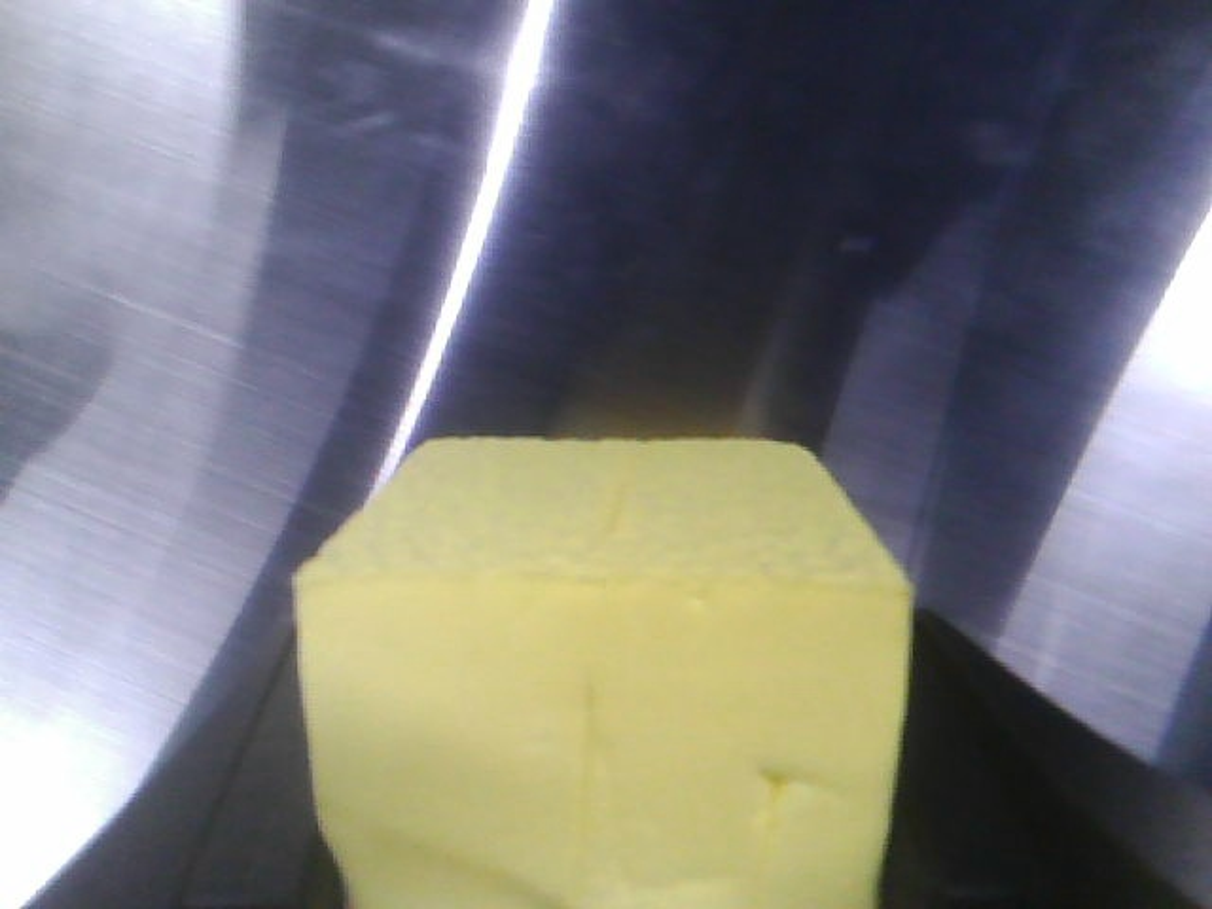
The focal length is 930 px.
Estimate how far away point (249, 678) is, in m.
0.090
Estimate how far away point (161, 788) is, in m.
0.074
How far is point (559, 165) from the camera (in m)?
0.154
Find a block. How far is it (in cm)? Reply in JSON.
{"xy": [606, 663], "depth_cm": 7.3}
